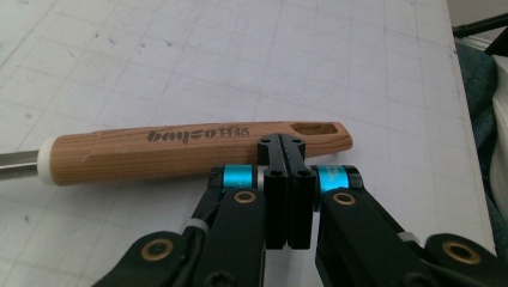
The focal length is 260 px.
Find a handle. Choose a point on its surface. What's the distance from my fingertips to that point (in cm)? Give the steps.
Where the fingertips would meet: at (276, 160), depth ≈ 11.4 cm
Handle: at (181, 148), depth ≈ 9.9 cm
Forward = object depth - fingertip depth = 9.9 - 11.4 = -1.5 cm
Right of the fingertips ≈ -3.7 cm
Down from the fingertips ≈ -0.5 cm
Distance = √(forward² + right² + down²) = √((-1.5)² + (-3.7)² + (-0.5)²) = 4.0 cm
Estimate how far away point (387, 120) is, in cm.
14.2
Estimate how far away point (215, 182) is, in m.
0.08
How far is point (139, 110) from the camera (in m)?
0.12
